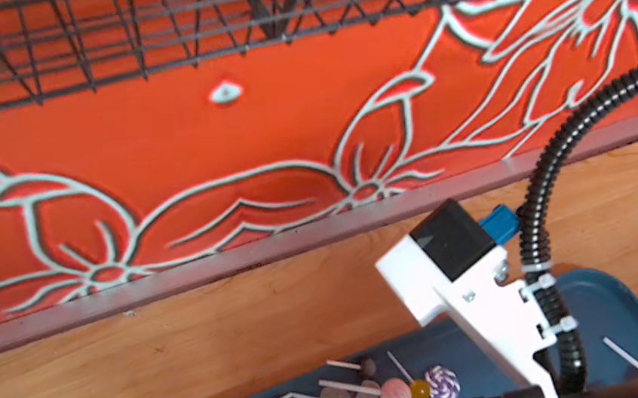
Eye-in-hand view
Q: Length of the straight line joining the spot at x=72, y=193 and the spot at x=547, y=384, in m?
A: 0.302 m
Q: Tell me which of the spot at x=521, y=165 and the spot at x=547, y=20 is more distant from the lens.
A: the spot at x=521, y=165
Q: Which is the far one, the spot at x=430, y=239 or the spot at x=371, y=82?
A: the spot at x=371, y=82
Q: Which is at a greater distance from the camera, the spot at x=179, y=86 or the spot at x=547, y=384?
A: the spot at x=179, y=86
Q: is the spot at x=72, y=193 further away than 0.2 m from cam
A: yes
